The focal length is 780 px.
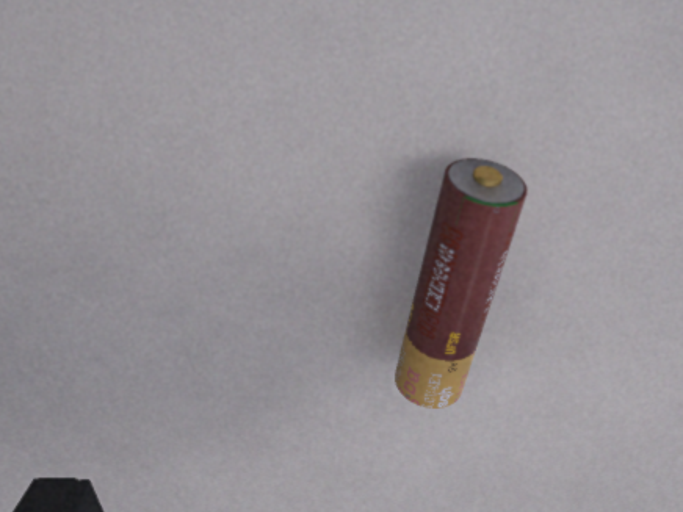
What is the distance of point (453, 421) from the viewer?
0.178 m

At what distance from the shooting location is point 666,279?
15.2cm

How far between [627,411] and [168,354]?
0.342 ft

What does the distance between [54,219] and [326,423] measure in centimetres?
7.4

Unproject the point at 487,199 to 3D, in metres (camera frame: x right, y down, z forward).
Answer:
(0.024, -0.009, 0.124)

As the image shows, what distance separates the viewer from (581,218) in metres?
0.142

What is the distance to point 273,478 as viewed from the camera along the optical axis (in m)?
0.190

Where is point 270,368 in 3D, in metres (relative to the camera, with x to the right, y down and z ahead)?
(-0.015, 0.024, 0.166)

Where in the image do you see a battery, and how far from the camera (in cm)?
(458,279), 13.3 cm

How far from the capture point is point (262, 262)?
148 millimetres

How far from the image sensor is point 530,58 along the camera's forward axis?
12.2cm

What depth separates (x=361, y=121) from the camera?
129 millimetres

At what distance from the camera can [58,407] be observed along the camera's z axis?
17.2 centimetres
